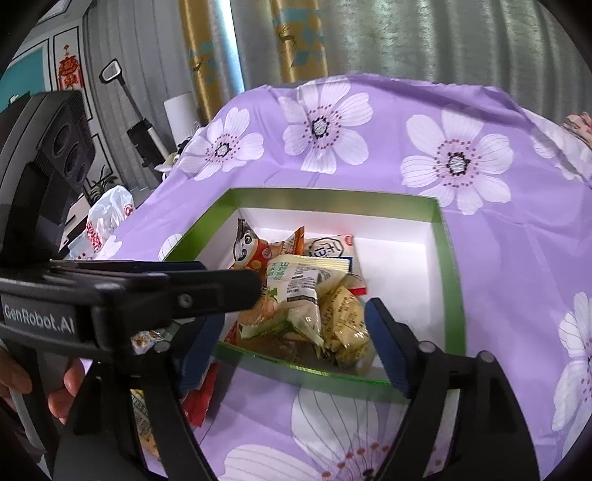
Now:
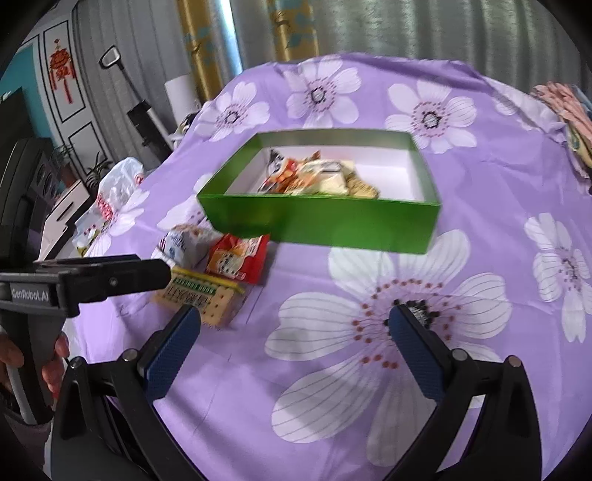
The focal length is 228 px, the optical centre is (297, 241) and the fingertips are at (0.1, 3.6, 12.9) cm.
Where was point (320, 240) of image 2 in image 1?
[285, 381]
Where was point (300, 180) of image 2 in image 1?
[262, 306]
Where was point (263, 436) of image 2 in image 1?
out of view
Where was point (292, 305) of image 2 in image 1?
[240, 455]
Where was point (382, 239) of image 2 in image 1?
[370, 389]
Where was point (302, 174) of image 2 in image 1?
[268, 286]
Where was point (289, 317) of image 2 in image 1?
[235, 468]
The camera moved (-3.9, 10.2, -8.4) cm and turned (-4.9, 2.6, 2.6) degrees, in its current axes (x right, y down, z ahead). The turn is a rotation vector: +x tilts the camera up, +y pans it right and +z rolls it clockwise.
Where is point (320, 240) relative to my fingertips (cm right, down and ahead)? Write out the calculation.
Match in image 1: (285, 381)
Lens distortion: too large to triangulate
Depth by eye ≈ 25.3 cm
Right of the camera = (x - centre x) * depth / focal length = (320 - 297) * 25.3 / 228 = 2.6 cm
Down from the camera = (y - centre y) * depth / focal length = (240 - 241) * 25.3 / 228 = -0.1 cm
Offset = (right, down, depth) - fingertips = (2.6, -0.1, 25.3) - (0.1, 3.6, 12.9) = (2.5, -3.7, 12.4) cm
If I closed now, would that point be between the fingertips? no
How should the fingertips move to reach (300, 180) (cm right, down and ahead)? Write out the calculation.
Match in image 1: (262, 306)
Lens distortion: small
Corrected for the turn = (262, 306) rotated by (4.9, -2.6, -2.6) degrees = (255, 288)
Shift in y = 288 - 180 = 108 px
Pixels from centre = 288 - 241 = 47 px
Depth = (focal length * move down - pixels from centre * move ahead) / shift = (228 * 10.2 - 47 * (-8.4)) / 108 = (2325.6 - (-394.8)) / 108 = 2720.4 / 108 = 25.2 cm
Right of the camera ≈ 0.4 cm
Down from the camera ≈ -6.9 cm
Offset = (right, down, depth) - fingertips = (0.4, -6.9, 25.2) - (0.1, 3.6, 12.9) = (0.3, -10.5, 12.3) cm
If I closed now, would that point be between the fingertips? no
